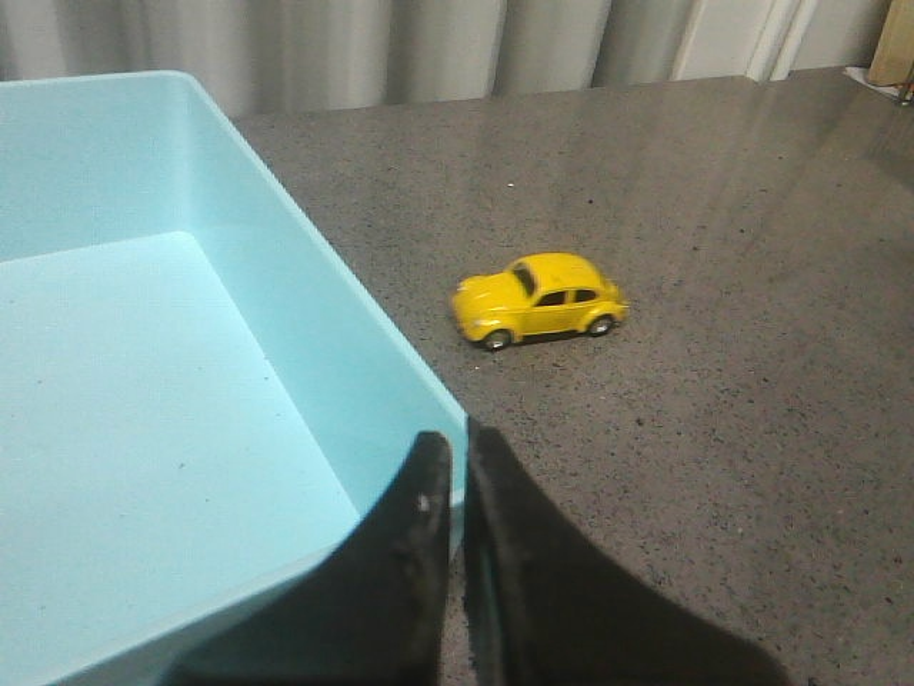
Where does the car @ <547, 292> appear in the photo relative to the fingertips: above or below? The car @ <547, 292> appears above the fingertips in the photo.
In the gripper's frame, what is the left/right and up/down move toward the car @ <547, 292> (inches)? In the gripper's own frame, pointing the fingers straight at the car @ <547, 292> calls for a shift of 2.2 in to the right and 2.2 in down.
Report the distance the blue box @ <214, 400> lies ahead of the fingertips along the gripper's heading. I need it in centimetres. Approximately 20.2 cm.
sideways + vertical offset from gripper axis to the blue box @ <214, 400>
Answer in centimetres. The alignment correction needed for the blue box @ <214, 400> in the end effector's frame is 11.1 cm to the left and 8.3 cm down.
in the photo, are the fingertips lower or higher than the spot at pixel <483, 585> In the photo, the fingertips appear higher than the spot at pixel <483, 585>.
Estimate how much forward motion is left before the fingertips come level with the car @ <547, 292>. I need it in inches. Approximately 10.9 in.
